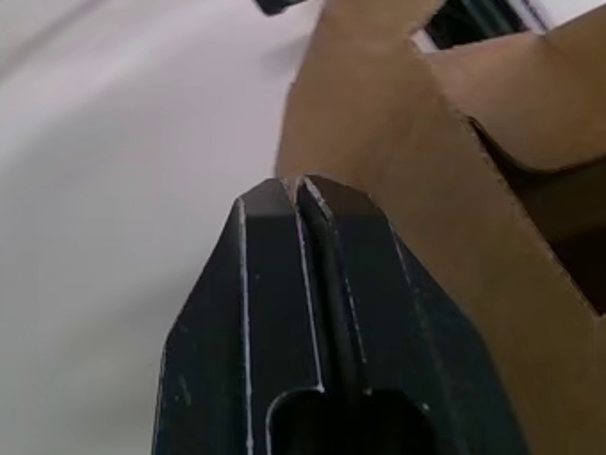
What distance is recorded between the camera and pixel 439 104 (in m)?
0.100

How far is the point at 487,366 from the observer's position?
67 millimetres

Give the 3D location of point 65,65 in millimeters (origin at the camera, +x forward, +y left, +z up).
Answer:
(228, 81, 55)

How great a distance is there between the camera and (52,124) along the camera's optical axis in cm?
21.6

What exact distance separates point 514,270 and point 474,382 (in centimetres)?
2.9

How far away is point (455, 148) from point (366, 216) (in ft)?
0.091

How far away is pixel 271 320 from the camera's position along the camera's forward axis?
0.066 metres

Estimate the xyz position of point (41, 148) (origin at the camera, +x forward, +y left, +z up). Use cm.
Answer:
(21.1, 8.2, 2.4)

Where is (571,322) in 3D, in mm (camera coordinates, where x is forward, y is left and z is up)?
(84, -31, -11)

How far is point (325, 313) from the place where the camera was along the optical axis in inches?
2.74

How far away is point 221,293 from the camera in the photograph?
0.070 m

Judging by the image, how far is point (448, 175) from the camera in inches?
4.02

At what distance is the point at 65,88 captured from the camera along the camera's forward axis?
0.734 ft

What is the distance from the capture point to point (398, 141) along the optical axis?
0.353 ft

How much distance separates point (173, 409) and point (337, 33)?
0.234 ft
